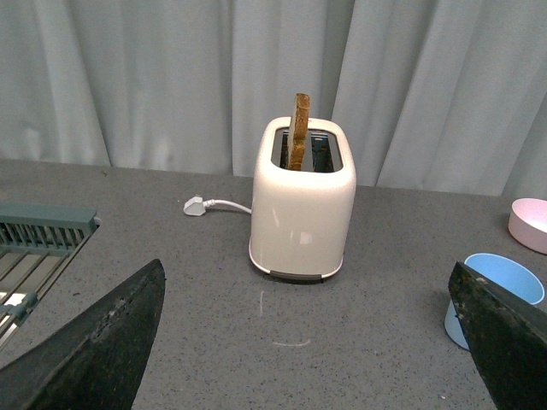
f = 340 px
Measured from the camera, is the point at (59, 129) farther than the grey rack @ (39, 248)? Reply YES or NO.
YES
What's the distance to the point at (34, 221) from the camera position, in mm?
569 millimeters
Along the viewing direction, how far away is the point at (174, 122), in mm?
683 millimeters
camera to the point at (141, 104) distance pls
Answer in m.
0.670 meters
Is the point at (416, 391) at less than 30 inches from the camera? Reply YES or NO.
YES
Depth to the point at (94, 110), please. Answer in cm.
67.3 centimeters
